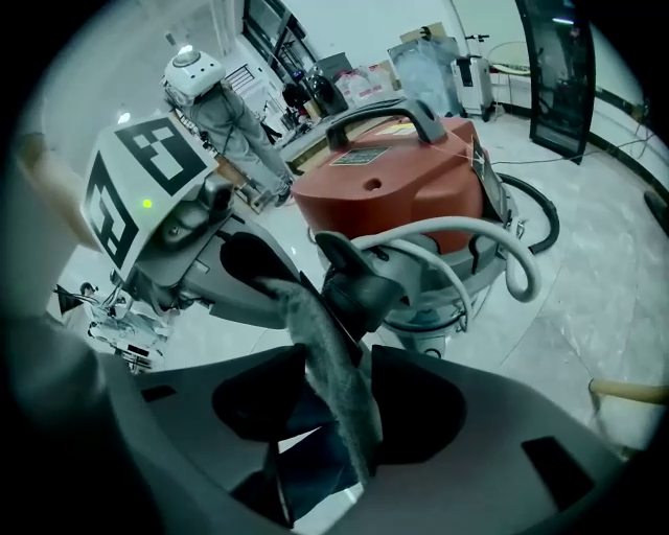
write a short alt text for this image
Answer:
Fisheye view of gripper jaws holding a strip of grey material near a red-topped vacuum cleaner in a cluttered room.
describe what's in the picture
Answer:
A gripper holds a piece of grey material in front of a red-topped vacuum with a pale hose, with a second device carrying black and white markers on the left and a person standing in the background.
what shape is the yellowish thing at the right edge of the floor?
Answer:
long, thin rod
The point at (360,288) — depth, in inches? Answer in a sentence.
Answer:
The depth is 4.5 inches.
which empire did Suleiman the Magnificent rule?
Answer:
the Ottoman Empire
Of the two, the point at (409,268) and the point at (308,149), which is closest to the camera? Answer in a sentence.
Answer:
The point at (409,268) is nearer.
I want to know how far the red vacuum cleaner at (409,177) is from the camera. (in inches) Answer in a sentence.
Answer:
The camera is 3.7 inches from the red vacuum cleaner at (409,177).
